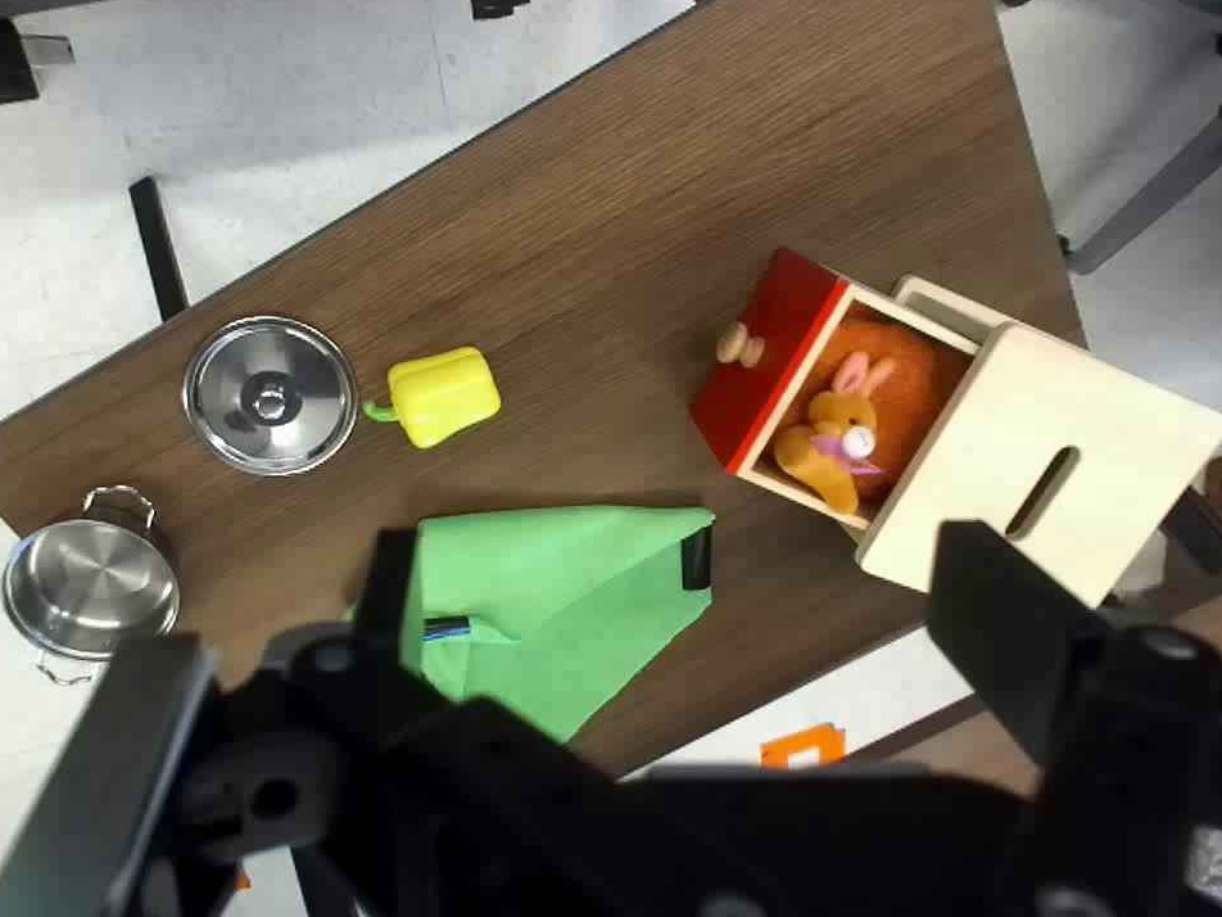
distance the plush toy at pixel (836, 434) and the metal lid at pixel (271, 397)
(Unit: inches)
Estimated: 12.6 inches.
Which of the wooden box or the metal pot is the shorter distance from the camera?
The wooden box is in front.
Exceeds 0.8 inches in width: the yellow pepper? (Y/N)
Y.
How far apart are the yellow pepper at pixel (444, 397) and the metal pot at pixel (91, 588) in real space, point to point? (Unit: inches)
It comes to 10.1 inches.
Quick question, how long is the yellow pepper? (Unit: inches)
Probably 2.8 inches.
